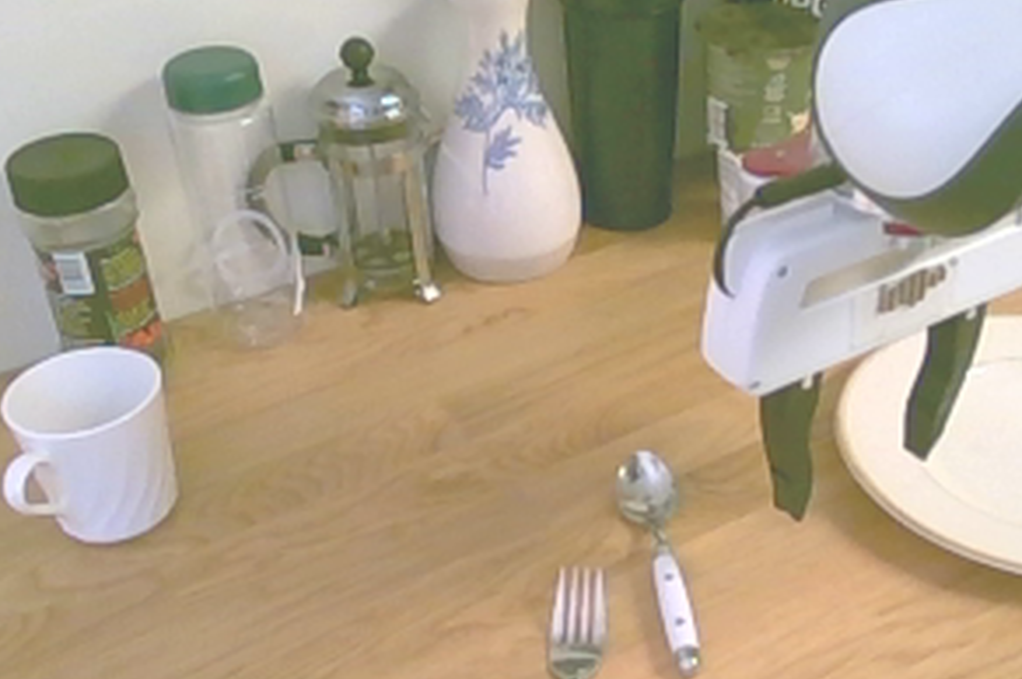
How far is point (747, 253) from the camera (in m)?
0.582
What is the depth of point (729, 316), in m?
0.595
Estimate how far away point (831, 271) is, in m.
0.604
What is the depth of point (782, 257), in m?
0.578
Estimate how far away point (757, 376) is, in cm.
60.8
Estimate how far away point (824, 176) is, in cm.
58.9
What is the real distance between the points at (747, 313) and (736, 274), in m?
0.017
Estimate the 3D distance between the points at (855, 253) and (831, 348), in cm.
4.7
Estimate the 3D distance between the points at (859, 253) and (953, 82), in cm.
18.6
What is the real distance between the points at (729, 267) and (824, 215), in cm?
4.9
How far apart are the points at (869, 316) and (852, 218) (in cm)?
5.5
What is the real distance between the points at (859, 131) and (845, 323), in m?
0.181
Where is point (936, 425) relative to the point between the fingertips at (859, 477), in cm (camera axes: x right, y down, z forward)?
3.9, -2.8, -0.5
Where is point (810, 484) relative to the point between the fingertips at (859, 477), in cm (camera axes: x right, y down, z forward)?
-3.1, 0.2, -4.0
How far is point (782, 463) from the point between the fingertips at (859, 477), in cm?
6.1
